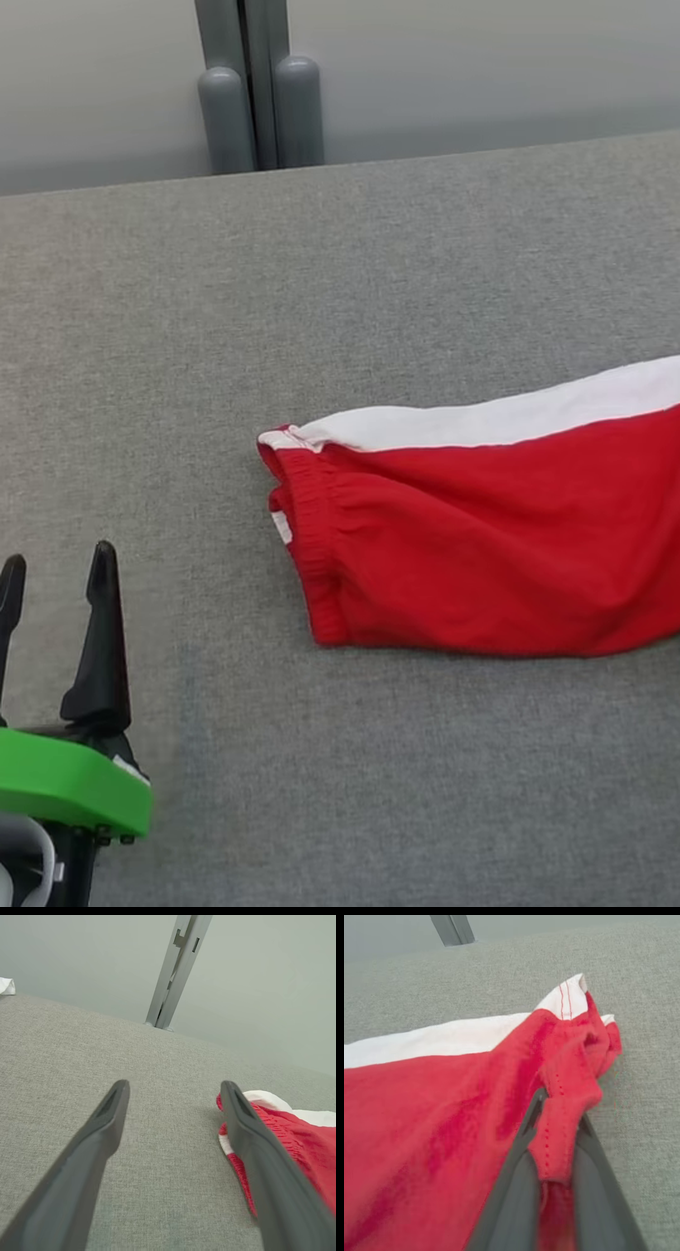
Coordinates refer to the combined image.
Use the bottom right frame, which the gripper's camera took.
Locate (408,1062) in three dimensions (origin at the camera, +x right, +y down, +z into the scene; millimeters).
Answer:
(-64, -13, 172)

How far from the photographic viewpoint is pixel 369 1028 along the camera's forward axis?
0.773ft

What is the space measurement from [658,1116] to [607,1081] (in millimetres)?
34

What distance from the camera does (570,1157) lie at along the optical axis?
7.1 centimetres

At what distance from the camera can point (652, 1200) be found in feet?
0.371

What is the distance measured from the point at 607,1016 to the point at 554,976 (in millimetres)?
76

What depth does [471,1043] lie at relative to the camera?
178 millimetres

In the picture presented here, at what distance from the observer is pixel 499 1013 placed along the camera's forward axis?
0.679 feet

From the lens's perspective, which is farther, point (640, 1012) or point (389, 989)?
point (389, 989)

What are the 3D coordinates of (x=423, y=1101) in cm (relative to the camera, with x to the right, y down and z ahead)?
(-4.9, 1.1, 15.4)

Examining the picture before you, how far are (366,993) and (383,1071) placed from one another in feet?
0.501

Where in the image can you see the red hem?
(559, 1123)

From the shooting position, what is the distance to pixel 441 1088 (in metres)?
0.157

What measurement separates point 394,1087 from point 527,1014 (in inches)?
3.84

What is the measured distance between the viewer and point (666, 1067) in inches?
5.76

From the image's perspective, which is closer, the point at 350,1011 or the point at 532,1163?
the point at 532,1163

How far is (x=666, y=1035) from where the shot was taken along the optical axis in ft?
0.522

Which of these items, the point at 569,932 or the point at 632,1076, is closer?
the point at 632,1076
